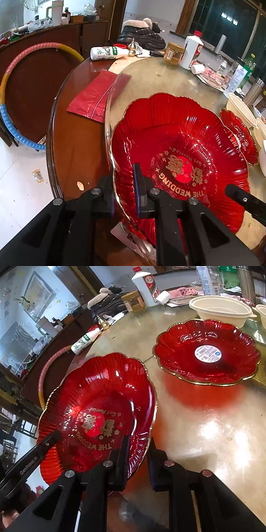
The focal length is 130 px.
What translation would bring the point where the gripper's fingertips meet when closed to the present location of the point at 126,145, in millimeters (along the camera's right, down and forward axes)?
(1, -22, 10)

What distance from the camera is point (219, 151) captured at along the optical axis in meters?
0.17

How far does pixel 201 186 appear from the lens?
0.477ft

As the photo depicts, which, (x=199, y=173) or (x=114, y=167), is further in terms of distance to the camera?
(x=199, y=173)

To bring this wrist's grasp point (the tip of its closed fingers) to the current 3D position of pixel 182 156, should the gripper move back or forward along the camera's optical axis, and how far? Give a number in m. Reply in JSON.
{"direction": "forward", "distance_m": 0.038}

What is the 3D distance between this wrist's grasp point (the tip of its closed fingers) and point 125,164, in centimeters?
0.5

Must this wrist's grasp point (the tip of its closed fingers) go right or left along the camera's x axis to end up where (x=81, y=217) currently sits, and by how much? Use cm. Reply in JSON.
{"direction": "left", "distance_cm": 1.9}

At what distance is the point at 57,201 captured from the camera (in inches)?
2.33

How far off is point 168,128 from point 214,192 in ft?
0.41

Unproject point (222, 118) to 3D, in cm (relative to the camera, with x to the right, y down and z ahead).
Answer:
(20.4, -3.3, 23.3)

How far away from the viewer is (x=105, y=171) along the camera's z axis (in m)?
0.17

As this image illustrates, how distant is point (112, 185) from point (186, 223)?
5.8 cm

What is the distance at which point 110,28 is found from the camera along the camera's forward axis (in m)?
1.12

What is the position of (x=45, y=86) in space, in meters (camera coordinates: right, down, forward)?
(-0.703, -0.389, 0.792)

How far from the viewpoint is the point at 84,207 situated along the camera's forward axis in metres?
0.06

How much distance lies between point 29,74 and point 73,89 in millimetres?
765

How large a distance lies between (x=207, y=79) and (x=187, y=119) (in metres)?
0.38

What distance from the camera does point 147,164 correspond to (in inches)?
5.85

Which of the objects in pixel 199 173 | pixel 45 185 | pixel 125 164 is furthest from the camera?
pixel 45 185

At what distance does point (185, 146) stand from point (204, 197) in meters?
0.08

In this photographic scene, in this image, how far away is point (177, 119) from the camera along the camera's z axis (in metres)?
0.18

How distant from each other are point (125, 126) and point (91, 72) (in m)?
0.28

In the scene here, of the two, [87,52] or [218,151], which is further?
[87,52]

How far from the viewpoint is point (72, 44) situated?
843mm

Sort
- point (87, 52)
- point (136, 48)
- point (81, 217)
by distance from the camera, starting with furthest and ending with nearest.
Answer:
point (87, 52) → point (136, 48) → point (81, 217)

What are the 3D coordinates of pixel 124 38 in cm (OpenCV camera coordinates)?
(-3.1, -42.9, 45.8)

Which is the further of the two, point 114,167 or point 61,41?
point 61,41
